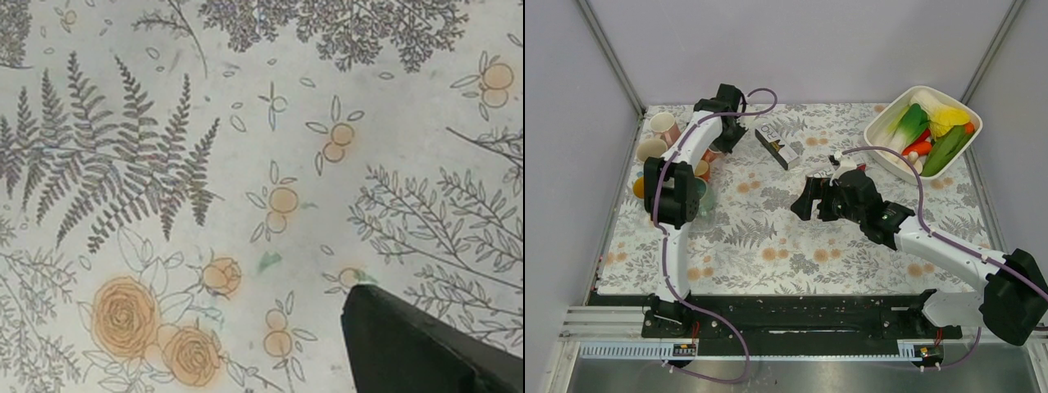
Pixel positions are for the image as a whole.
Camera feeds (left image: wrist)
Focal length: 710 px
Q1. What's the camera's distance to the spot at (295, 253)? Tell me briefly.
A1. The z-distance from the camera to the spot at (295, 253) is 30.4 cm.

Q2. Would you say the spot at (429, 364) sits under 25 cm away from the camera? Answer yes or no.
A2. Yes.

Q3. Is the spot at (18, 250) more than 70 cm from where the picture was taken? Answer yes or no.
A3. No.

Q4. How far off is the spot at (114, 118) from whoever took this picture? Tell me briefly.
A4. Along the camera's viewing axis, the spot at (114, 118) is 34.7 cm out.

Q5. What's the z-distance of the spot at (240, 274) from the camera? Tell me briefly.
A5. Measured from the camera, the spot at (240, 274) is 31.3 cm away.

